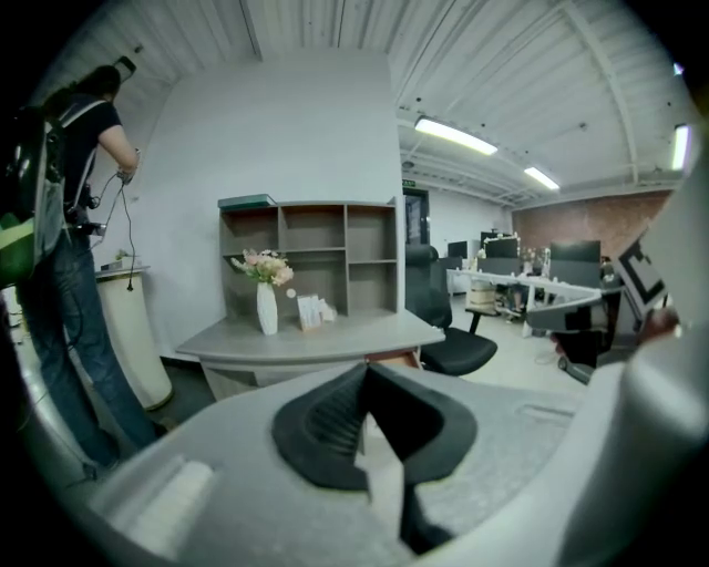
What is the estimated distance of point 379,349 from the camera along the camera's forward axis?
516 millimetres

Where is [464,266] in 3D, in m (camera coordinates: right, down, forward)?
(1.950, -0.282, 2.830)

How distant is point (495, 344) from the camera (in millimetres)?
879

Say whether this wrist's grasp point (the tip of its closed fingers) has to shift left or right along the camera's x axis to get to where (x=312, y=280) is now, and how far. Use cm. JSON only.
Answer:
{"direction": "left", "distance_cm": 26.4}

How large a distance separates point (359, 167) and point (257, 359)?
3.369 ft

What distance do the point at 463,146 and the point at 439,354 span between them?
309.0 centimetres

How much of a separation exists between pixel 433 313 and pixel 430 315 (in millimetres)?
30

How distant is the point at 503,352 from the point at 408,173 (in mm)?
3436

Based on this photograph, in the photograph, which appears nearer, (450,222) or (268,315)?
(268,315)

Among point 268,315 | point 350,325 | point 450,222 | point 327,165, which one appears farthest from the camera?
point 450,222

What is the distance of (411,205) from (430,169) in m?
1.084

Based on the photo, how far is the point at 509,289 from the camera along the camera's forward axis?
7.650ft

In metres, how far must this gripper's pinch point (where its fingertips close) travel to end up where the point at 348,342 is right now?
0.479

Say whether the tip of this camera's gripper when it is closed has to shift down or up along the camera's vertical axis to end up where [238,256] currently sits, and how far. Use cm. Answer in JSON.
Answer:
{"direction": "up", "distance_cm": 18.7}

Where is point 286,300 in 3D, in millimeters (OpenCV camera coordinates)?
(-407, 107, 876)

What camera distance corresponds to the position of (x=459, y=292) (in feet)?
12.301

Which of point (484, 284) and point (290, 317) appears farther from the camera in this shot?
point (484, 284)

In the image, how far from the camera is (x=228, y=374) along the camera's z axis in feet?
2.009

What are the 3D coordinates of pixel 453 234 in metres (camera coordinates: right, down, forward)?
(2.209, -1.120, 3.592)

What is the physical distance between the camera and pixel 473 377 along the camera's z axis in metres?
1.141

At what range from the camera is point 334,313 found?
0.798 metres

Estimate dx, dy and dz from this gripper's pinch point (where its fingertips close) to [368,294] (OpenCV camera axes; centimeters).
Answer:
(3.8, 1.8, 83.3)

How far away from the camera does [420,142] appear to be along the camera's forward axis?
5.943 ft

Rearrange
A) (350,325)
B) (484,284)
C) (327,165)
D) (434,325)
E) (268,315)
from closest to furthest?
(268,315), (350,325), (327,165), (434,325), (484,284)

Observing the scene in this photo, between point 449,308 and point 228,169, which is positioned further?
point 449,308

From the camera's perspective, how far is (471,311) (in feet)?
3.608

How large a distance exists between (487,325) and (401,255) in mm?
2212
